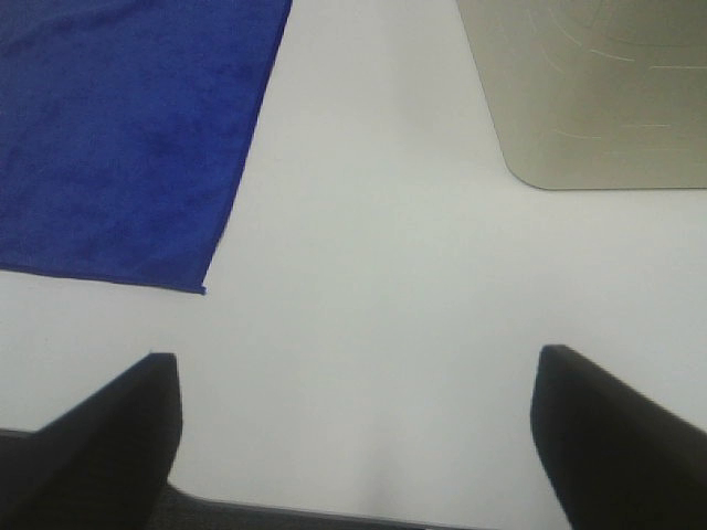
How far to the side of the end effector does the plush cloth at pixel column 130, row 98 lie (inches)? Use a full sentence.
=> The lateral offset of the plush cloth at pixel column 130, row 98 from the gripper fingertips is 6.7 inches to the left.
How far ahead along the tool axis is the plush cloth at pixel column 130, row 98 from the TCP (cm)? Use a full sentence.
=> The remaining forward travel before the fingers are even with the plush cloth at pixel column 130, row 98 is 35.7 centimetres.
